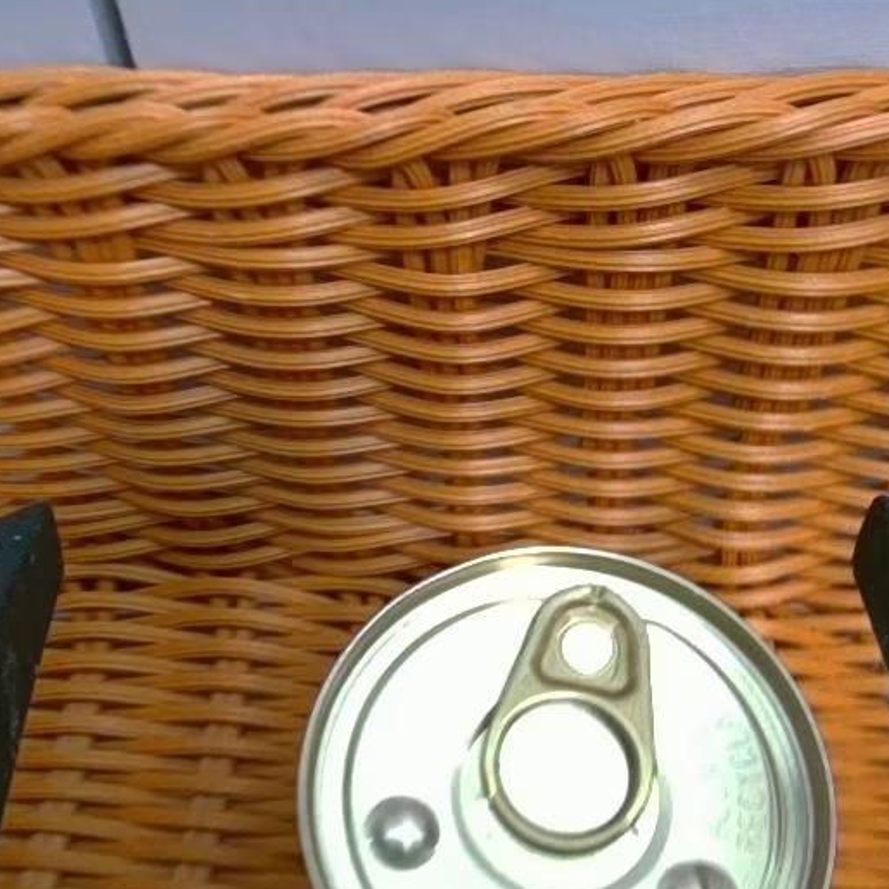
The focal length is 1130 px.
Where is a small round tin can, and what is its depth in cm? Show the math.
Position in the image: (566, 772)
Edge pixels: (300, 812), (834, 812)
Apparent span = 834 - 300 = 534 px
Actual span ≈ 6.8 cm
Depth = focal length × actual span / apparent span = 1130 × 6.8 / 534 = 14.4 cm
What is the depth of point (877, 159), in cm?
14.1
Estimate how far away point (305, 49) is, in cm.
15.2
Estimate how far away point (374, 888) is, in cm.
14.0
